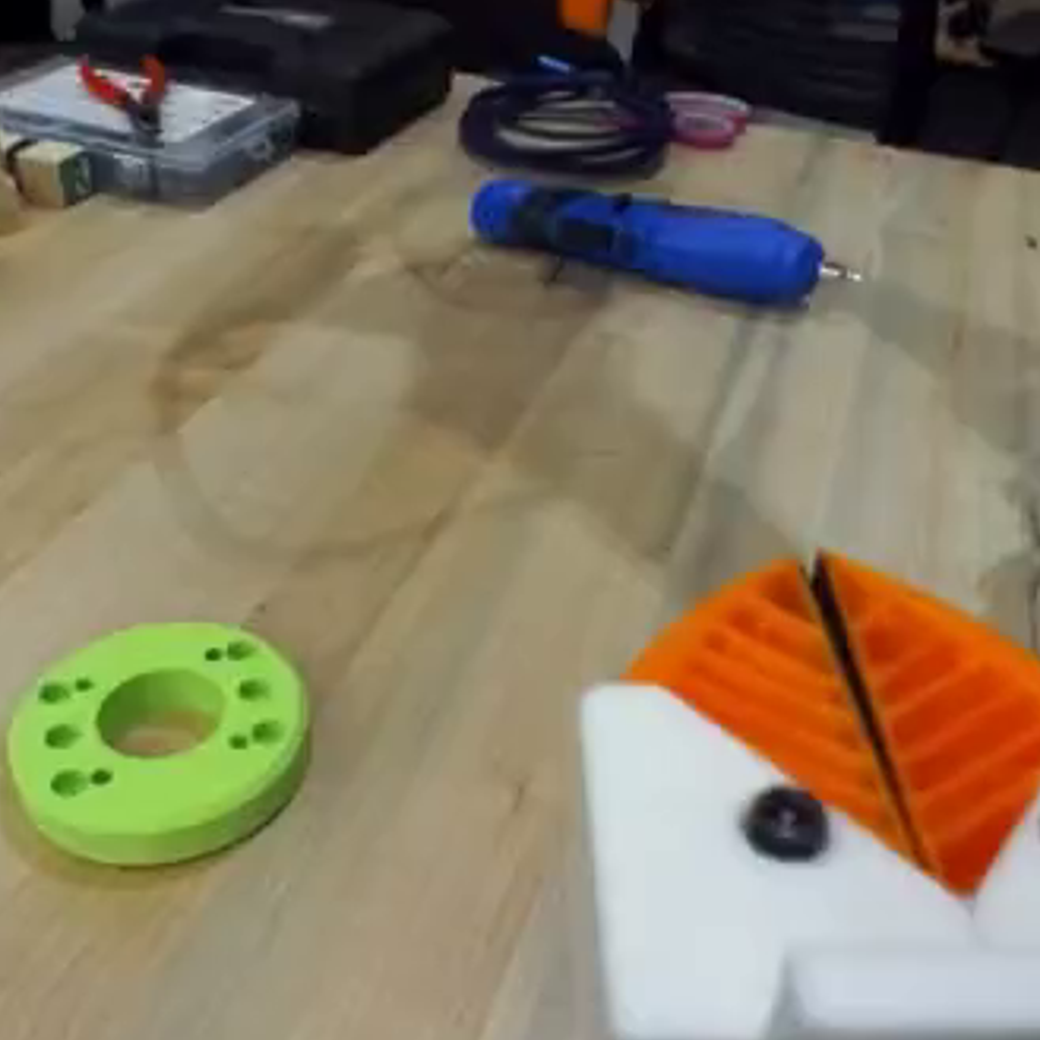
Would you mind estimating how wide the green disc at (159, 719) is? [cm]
approximately 8.6 cm
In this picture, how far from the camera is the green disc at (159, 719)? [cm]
approximately 37.4 cm
